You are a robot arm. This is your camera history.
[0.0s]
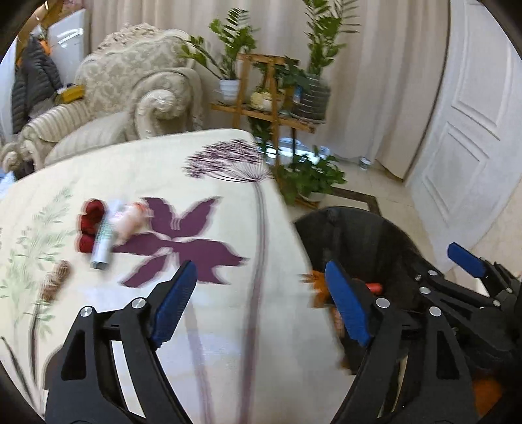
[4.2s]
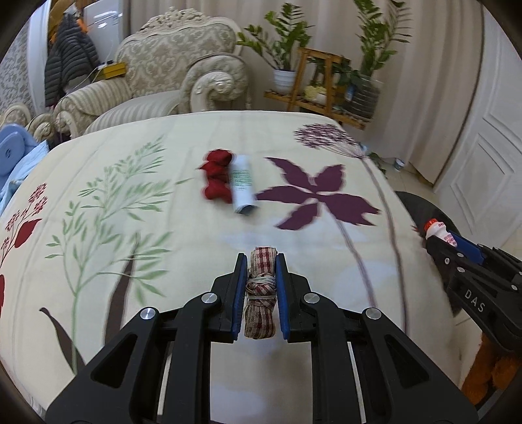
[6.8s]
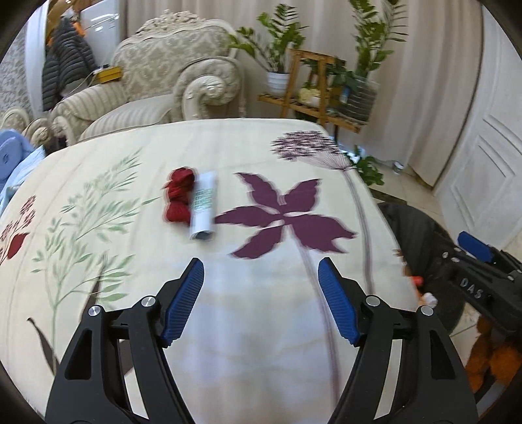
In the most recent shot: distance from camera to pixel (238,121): 0.355 m.
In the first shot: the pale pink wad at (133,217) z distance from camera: 0.172 m.
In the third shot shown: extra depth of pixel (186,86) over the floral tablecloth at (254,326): 0.611 m.
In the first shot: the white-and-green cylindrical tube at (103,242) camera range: 0.152 m.
